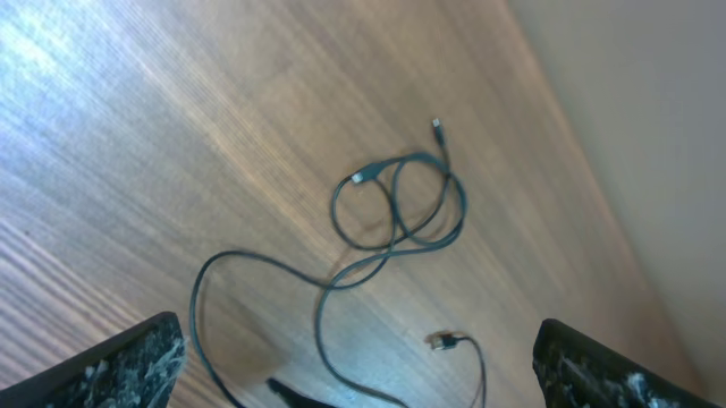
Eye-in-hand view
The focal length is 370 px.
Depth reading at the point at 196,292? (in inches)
10.9 inches
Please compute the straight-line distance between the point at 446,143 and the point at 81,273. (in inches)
13.3 inches
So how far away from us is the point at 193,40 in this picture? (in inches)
10.7 inches
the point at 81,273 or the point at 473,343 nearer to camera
the point at 81,273
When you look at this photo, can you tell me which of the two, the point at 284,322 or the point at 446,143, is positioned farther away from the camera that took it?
the point at 446,143
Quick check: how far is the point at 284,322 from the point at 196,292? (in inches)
3.0 inches
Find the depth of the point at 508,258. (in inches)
18.0 inches
